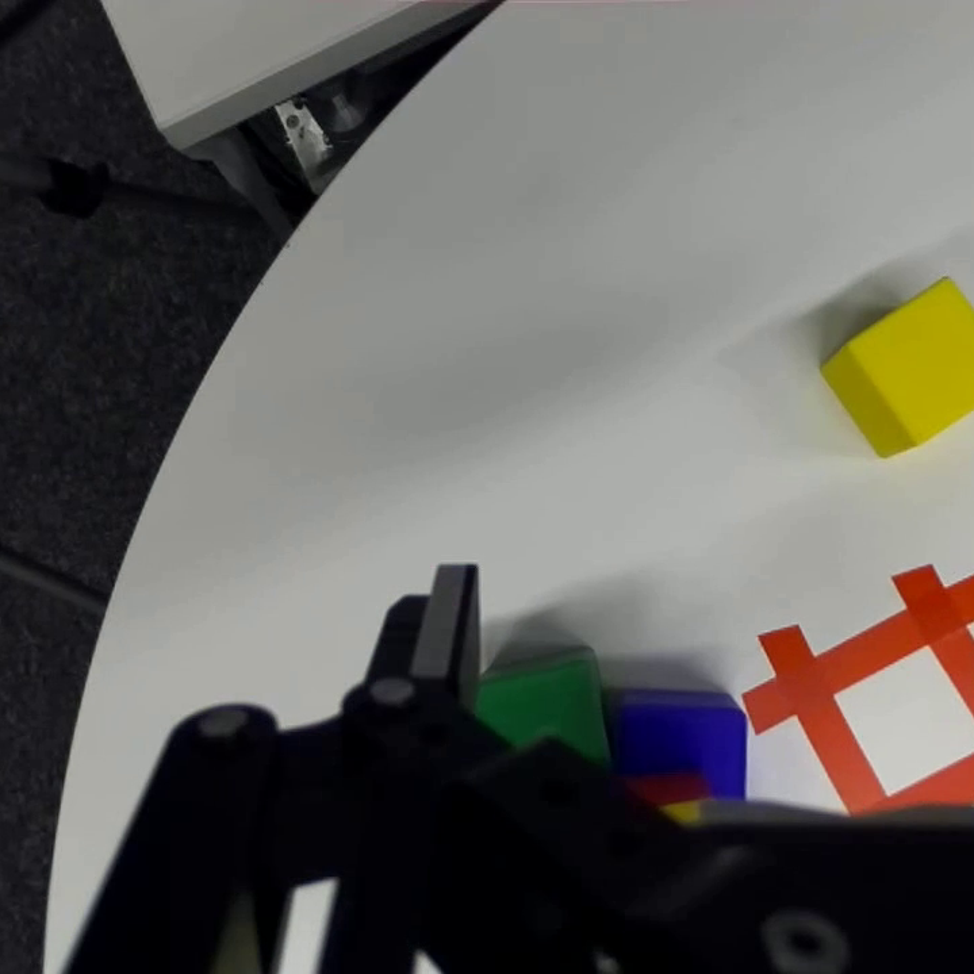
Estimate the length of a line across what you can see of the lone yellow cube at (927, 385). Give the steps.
Physical size ≈ 5.0 cm
Edges: (882, 316), (953, 423)
Size in the image = √((953 − 882)² + (423 − 316)²) = 128 px
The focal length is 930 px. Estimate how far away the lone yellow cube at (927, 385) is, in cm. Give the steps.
Distance = focal length × physical size / size in the image = 930 × 5.0 / 128 = 36.3 cm
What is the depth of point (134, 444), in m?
1.21
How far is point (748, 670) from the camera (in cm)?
40.7
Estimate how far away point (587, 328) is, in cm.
42.6
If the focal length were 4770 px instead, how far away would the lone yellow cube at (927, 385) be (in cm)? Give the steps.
Distance = focal length × physical size / size in the image = 4770 × 5.0 / 128 = 186.3 cm
